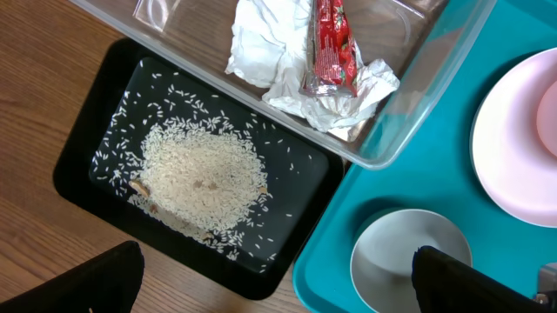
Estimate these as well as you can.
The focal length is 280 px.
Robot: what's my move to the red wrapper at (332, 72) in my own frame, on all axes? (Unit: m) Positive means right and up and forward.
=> (0.048, 0.028, 0.194)
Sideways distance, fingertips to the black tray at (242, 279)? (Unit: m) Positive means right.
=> -0.044
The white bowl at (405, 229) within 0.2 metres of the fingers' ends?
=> no
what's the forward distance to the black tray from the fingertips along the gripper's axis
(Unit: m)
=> 0.164
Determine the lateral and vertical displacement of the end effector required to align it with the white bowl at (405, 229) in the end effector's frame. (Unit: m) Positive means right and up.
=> (0.144, -0.145)
